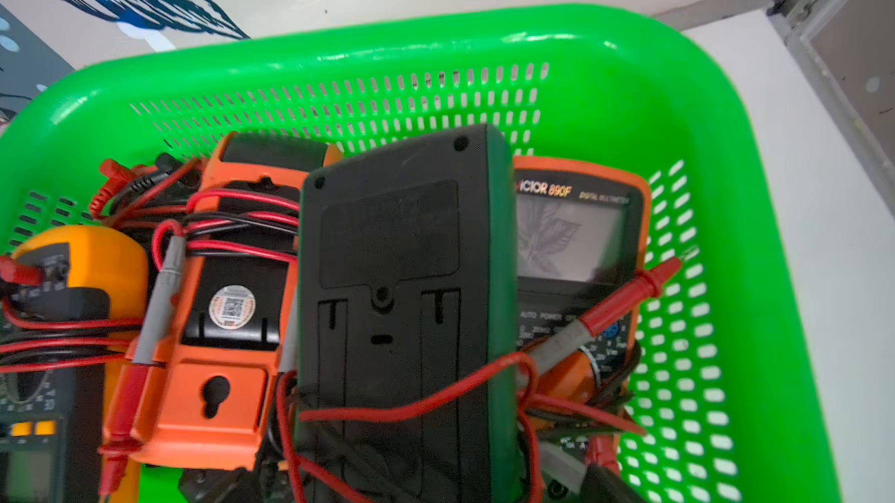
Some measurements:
If the yellow multimeter at (61, 399) and the orange-rimmed multimeter at (575, 244) swapped places, would the yellow multimeter at (61, 399) end up farther right in the picture? -> yes
Using top-left origin pixel coordinates, which of the yellow multimeter at (61, 399) or the orange-rimmed multimeter at (575, 244) has the maximum vertical coordinate? -> the yellow multimeter
Sorting detections by x ascending, would the orange multimeter at (216, 399) come after or before an object sitting exactly at the image centre? -> before
From the wrist camera's view, on which side of the gripper, right or left, could another object sit while sharing the orange multimeter at (216, 399)'s side? -> left
Suppose the camera were aimed squarely at the yellow multimeter at (61, 399). Which way, right or left, should it pan to center the black-backed multimeter at (403, 307)? -> right
